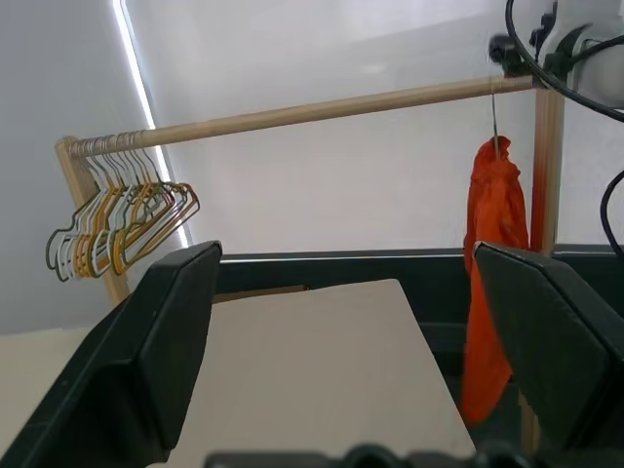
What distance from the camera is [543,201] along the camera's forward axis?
650 millimetres

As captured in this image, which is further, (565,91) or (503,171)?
(503,171)

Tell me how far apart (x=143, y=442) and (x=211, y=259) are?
0.140 ft

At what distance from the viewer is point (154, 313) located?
0.067 m

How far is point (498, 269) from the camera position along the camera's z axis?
0.095m

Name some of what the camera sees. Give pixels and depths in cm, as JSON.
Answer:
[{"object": "orange shorts", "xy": [494, 209], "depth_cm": 58.8}, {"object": "wooden rail", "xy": [312, 110], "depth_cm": 65.7}]

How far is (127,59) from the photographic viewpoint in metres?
1.244

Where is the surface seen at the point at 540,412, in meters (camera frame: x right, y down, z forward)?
(0.046, 0.036, 0.076)

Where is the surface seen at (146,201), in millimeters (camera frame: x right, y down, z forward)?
(-291, -57, 670)

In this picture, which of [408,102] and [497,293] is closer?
[497,293]

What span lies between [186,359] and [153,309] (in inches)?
0.59

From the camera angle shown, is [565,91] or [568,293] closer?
[568,293]

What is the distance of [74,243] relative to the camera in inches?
25.64

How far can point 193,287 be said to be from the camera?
8.2 centimetres

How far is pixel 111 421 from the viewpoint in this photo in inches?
2.42

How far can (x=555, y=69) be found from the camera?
347 mm

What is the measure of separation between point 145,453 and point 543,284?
0.083m

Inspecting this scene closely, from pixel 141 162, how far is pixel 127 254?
17.4 centimetres
